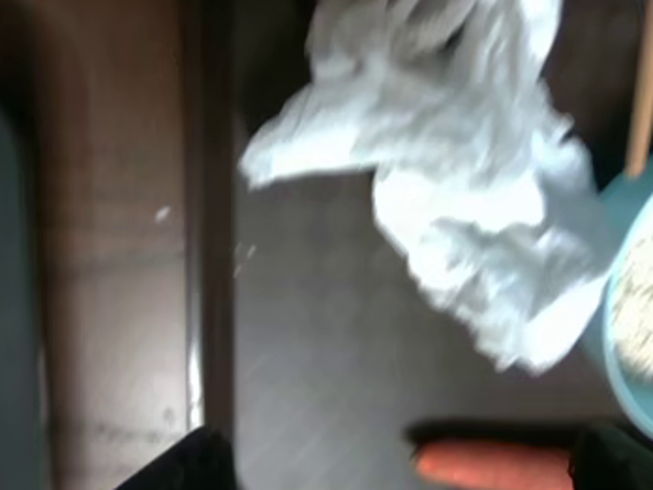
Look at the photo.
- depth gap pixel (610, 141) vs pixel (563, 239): 4 centimetres.
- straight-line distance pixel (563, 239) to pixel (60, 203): 16 centimetres.
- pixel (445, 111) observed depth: 17 centimetres.
